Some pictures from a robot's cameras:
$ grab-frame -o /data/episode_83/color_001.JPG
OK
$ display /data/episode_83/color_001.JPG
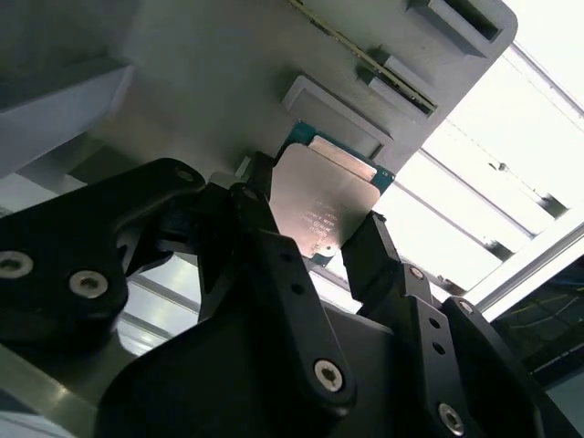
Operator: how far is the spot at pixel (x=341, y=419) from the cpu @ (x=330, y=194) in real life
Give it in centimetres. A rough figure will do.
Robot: 9 centimeters
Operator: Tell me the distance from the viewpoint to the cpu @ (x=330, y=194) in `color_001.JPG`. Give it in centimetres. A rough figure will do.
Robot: 14 centimeters
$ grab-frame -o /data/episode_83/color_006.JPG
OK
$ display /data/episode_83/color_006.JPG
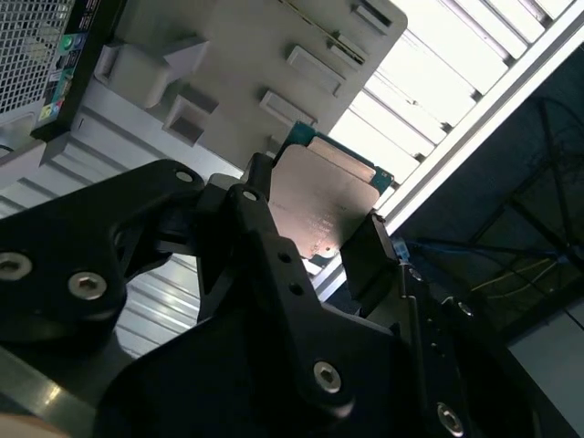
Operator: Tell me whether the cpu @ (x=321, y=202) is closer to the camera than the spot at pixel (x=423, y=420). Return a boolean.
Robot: false
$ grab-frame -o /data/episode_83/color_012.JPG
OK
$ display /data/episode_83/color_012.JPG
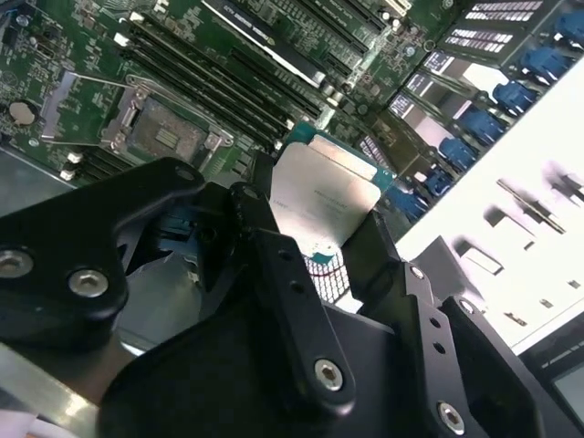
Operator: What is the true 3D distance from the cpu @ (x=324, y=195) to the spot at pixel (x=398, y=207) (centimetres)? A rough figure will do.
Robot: 11 centimeters
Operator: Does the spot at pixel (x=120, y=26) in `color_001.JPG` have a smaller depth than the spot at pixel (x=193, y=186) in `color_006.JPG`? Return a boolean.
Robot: false
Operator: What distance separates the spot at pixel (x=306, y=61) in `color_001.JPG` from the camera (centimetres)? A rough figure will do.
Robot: 17 centimeters
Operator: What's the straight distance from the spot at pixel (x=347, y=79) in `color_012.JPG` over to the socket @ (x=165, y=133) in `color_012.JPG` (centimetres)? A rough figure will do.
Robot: 17 centimeters
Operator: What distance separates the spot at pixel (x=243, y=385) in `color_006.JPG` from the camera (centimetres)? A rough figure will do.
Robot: 6 centimeters
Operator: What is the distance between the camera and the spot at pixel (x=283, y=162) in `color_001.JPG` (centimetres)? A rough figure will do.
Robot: 13 centimeters
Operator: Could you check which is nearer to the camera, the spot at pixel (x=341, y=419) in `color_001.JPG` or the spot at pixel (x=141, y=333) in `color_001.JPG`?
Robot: the spot at pixel (x=341, y=419) in `color_001.JPG`
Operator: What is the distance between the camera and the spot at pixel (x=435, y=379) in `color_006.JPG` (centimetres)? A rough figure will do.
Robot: 7 centimeters
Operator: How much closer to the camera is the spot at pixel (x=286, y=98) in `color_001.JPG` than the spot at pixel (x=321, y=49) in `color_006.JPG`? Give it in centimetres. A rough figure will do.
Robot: 16 centimeters
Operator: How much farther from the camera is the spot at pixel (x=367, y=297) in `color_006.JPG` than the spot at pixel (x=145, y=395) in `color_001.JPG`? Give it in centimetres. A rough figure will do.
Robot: 7 centimeters
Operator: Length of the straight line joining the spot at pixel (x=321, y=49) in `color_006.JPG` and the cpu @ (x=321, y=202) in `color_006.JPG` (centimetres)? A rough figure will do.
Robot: 24 centimeters
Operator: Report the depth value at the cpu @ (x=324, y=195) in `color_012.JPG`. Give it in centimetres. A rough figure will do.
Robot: 14 centimeters
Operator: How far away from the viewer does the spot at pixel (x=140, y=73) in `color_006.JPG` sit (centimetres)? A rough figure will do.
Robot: 21 centimeters
